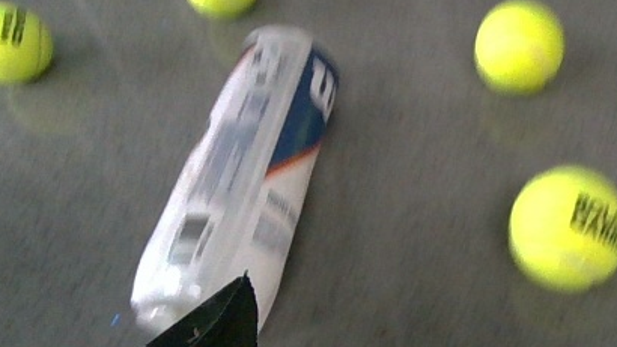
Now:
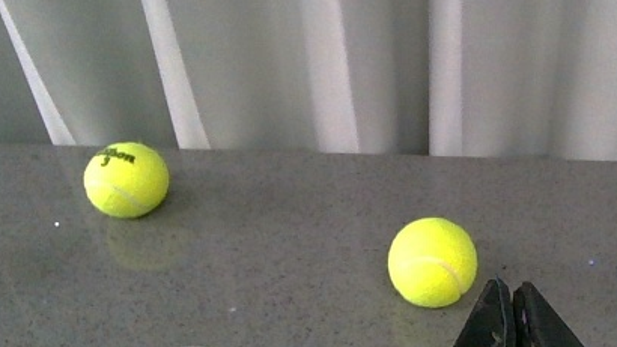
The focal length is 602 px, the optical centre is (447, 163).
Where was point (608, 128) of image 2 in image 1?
out of view
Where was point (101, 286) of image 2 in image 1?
[211, 77]
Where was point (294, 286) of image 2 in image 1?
[385, 75]
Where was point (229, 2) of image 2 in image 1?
out of view
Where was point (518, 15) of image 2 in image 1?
out of view
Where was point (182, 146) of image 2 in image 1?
out of view
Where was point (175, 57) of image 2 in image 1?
out of view
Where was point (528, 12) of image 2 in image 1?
out of view
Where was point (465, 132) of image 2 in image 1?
out of view
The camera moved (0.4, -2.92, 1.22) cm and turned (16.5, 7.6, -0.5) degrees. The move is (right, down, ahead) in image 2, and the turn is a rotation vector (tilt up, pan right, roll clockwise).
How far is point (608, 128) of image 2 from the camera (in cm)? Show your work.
Same point in image 1: out of view, so can't triangulate
Depth by eye ≈ 64.4 cm
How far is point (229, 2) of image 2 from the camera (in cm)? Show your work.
Same point in image 1: out of view, so can't triangulate
Depth by eye ≈ 59.5 cm
